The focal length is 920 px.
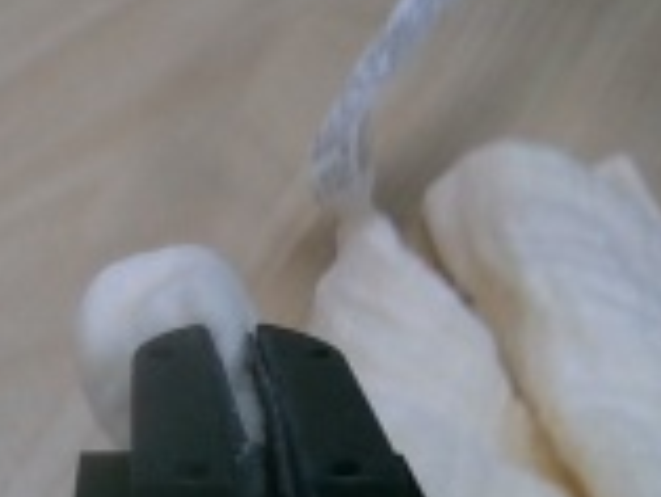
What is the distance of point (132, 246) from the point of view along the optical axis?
0.163m

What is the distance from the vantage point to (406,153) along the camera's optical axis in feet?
0.660

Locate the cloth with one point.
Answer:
(157, 296)

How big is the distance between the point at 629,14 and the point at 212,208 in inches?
5.52

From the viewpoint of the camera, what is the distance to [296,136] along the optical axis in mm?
194

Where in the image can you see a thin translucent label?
[431, 2]

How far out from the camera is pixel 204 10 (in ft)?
0.686

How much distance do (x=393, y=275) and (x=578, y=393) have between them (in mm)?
33

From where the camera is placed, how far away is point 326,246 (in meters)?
0.178

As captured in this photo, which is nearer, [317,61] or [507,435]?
[507,435]

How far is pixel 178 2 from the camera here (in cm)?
20.8

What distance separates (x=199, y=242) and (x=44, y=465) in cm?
5.4

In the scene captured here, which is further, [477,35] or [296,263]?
[477,35]

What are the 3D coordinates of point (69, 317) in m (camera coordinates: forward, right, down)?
(0.149, -0.044, 0.011)

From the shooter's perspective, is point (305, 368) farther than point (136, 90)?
No

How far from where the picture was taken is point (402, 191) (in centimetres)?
19.4

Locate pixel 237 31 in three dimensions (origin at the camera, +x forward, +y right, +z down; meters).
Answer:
(0.209, -0.021, -0.048)

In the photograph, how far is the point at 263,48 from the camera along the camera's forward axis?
0.208 metres

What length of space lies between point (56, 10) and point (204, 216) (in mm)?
61
